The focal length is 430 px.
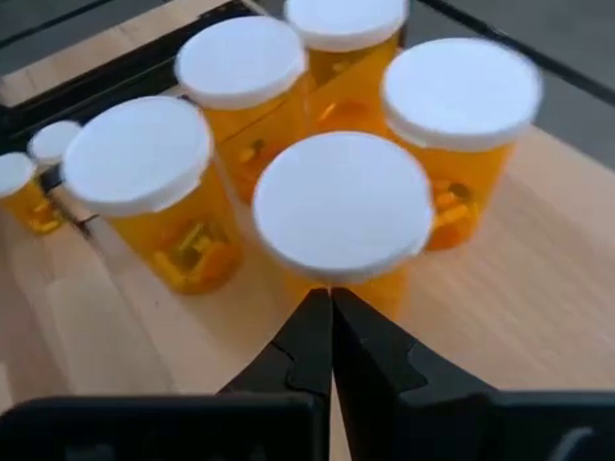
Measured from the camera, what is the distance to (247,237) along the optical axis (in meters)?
0.181

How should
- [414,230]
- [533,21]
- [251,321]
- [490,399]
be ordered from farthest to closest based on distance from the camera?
[533,21] → [251,321] → [414,230] → [490,399]

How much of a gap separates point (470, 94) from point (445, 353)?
8.3cm

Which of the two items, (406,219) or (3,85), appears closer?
(406,219)

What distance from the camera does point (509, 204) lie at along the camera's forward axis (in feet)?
0.562

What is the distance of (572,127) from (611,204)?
1597mm

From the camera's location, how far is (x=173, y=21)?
56.0cm

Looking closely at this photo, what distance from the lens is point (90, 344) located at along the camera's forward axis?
0.323 metres

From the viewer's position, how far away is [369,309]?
0.091 m

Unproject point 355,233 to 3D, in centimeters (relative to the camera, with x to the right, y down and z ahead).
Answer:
(1.2, 0.1, 10.6)

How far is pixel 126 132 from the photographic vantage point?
0.131m

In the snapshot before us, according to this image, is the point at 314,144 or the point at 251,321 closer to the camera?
the point at 314,144

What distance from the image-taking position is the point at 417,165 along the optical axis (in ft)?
0.379

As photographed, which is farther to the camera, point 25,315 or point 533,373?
point 25,315

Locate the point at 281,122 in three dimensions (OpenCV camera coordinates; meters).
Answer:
(-0.010, -0.040, 0.157)

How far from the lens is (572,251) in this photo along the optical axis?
0.516 ft

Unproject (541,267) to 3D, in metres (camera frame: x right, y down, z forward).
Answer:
(0.084, 0.013, 0.155)

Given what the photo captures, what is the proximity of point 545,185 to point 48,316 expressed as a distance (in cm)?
36.2

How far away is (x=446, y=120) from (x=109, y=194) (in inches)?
3.86

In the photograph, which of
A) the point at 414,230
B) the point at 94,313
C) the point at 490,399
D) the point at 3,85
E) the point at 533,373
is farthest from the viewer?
the point at 3,85

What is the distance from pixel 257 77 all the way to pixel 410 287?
0.300ft

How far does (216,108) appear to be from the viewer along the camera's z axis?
0.141m

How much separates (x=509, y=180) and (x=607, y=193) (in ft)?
0.117
